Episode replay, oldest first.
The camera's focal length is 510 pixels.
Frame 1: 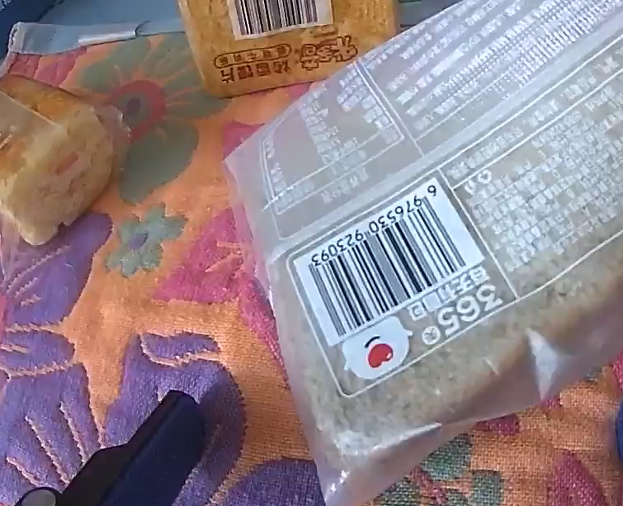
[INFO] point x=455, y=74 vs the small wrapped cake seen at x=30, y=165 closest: Point x=455, y=74
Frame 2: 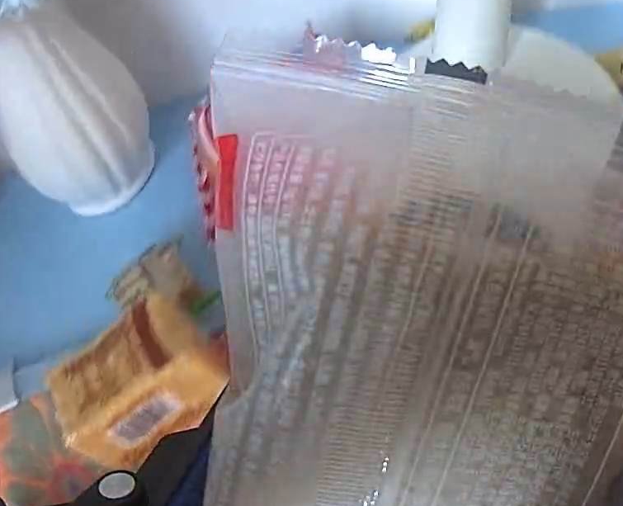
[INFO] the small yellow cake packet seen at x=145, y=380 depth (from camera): 202 mm
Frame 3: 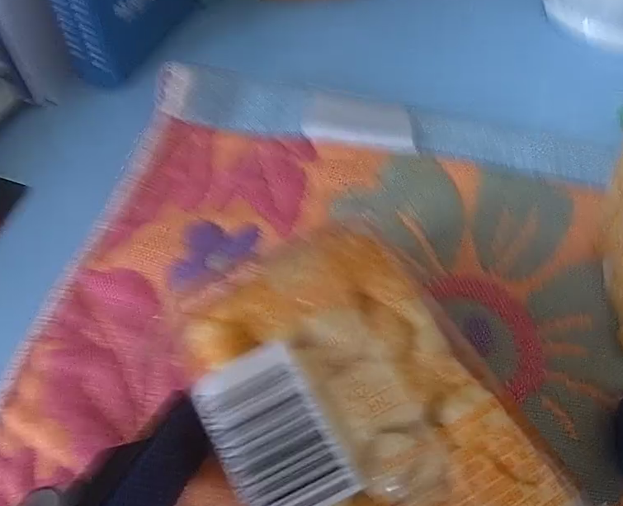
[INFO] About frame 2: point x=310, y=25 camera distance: 354 mm
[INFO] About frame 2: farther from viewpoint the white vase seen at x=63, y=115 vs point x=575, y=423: The white vase seen at x=63, y=115
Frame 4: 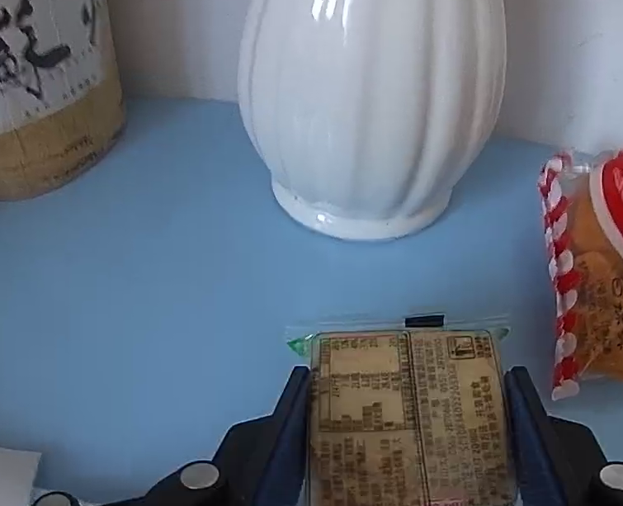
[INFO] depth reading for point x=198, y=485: 78 mm
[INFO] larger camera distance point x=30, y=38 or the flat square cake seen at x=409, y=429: Point x=30, y=38
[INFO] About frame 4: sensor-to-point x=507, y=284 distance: 175 mm
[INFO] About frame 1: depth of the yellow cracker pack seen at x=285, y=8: 164 mm
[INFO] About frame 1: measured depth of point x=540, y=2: 96 mm
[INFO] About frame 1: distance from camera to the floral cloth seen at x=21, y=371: 132 mm
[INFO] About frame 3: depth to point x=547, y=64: 197 mm
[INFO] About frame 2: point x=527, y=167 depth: 65 mm
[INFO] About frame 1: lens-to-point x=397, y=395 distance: 86 mm
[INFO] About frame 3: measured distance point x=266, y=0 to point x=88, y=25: 107 mm
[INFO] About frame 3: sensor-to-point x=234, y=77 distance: 179 mm
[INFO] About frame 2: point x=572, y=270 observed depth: 64 mm
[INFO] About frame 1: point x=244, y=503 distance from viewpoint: 103 mm
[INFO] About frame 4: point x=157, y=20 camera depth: 237 mm
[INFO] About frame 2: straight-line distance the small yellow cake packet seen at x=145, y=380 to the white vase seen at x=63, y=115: 159 mm
